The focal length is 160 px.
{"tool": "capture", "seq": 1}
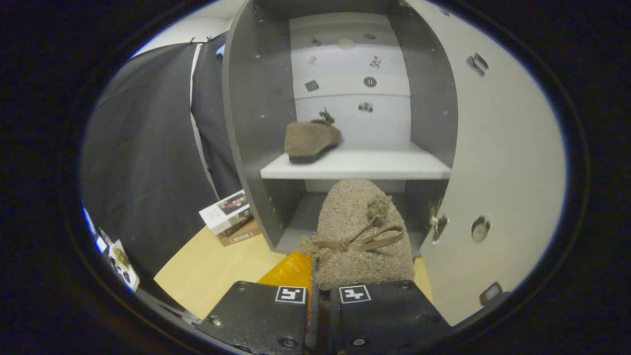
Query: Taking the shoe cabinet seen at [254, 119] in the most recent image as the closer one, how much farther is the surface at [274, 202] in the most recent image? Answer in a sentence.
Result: The surface at [274, 202] in the most recent image is farther by 10.9cm.
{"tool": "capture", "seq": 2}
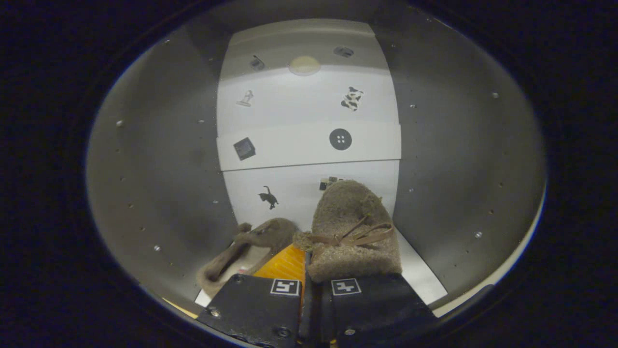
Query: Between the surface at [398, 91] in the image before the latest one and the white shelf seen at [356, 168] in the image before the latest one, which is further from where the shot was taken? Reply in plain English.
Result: Looks like the surface at [398, 91] in the image before the latest one.
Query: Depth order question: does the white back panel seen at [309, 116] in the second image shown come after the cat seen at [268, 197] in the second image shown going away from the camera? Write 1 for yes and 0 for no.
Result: 0
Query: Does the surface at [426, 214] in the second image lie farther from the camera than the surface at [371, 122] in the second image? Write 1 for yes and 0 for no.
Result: 0
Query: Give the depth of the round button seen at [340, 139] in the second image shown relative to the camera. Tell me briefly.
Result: 26.3cm from the camera.
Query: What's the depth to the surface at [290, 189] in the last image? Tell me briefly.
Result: About 29.0cm.
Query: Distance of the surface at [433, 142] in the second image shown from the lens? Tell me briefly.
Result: Close to 16.6cm.
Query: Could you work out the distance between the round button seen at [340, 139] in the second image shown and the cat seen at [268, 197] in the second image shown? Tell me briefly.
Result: ~18.5cm
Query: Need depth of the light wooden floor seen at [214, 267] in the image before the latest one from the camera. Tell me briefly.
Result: 40.9cm or so.
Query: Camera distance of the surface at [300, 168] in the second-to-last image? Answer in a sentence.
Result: The depth is 30.1cm.
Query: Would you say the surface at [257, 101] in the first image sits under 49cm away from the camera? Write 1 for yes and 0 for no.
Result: 1
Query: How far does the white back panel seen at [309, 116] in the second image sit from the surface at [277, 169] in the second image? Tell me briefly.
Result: Roughly 12.4cm.
